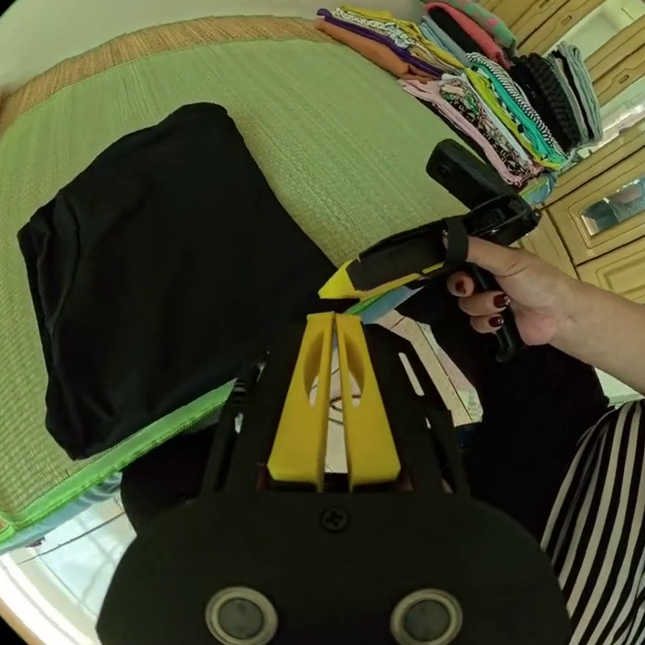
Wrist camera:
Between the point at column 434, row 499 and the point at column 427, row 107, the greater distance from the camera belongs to the point at column 427, row 107.
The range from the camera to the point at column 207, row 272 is 30.3cm.
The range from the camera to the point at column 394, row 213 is 43.3cm.
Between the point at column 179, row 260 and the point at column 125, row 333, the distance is 11.2cm.
